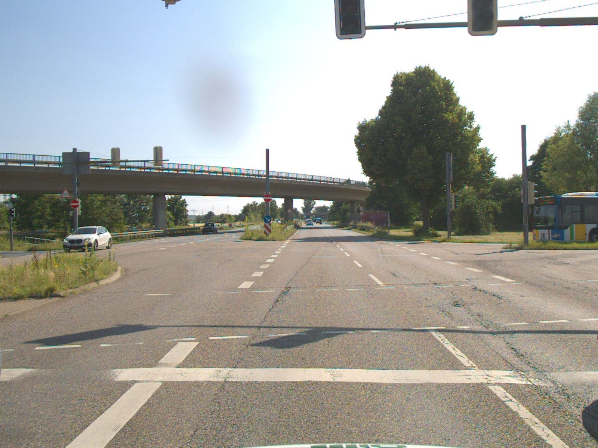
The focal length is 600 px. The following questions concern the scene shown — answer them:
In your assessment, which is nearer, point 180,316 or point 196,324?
point 196,324

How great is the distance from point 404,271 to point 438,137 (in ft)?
126

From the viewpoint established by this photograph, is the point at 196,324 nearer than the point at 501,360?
No

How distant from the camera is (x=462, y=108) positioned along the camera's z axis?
52.2 metres

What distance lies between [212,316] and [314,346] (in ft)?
9.34

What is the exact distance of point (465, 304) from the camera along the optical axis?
1121 centimetres

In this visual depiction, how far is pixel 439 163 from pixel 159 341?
47.4 meters

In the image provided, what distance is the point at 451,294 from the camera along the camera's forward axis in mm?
12556

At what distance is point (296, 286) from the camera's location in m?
13.9

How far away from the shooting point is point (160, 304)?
11.1 metres

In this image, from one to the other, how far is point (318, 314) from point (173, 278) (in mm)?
7030

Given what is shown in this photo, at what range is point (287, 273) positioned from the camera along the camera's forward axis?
57.0 feet

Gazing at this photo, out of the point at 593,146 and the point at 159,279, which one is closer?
the point at 159,279

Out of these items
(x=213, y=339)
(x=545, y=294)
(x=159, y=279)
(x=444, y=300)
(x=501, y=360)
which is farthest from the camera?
(x=159, y=279)

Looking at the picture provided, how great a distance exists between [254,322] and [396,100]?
4741 cm

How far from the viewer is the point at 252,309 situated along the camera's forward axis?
10.4 metres

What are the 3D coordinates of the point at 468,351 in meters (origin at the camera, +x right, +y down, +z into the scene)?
(2.00, 1.44, 7.06)

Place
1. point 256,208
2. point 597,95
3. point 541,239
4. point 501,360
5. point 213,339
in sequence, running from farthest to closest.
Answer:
1. point 597,95
2. point 256,208
3. point 541,239
4. point 213,339
5. point 501,360

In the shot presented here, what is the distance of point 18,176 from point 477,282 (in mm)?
53195

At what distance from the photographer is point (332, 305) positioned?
1092 centimetres

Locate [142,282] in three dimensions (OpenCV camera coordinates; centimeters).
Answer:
(-388, 137, 1516)

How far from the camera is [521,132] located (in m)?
32.3

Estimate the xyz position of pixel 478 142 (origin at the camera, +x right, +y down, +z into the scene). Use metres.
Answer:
(17.20, -7.42, 57.11)
